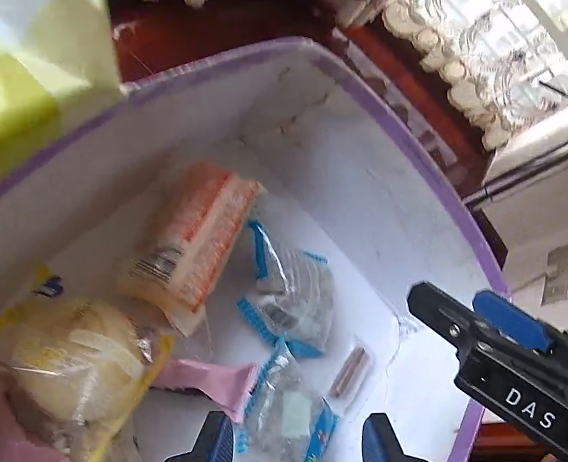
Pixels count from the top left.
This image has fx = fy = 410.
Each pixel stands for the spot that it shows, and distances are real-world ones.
<question>Work out how far pixel (285, 169) is from pixel (388, 403).</question>
<answer>Around 8.4 inches.</answer>
<question>Work out how far pixel (16, 82) is from pixel (250, 49).</question>
<answer>Around 5.5 inches.</answer>
<question>Work out how far pixel (163, 22) is from pixel (556, 84).</question>
<answer>Around 50.9 inches.</answer>
<question>which is nearer, pixel (16, 82) or pixel (250, 49)</question>
<answer>Pixel (16, 82).</answer>
<question>is pixel (556, 84) nearer to camera compared to pixel (285, 169)</question>
<answer>No.</answer>
<question>Pixel (388, 403) and pixel (134, 287): which of them is farther from the lens?</question>
<answer>Pixel (388, 403).</answer>
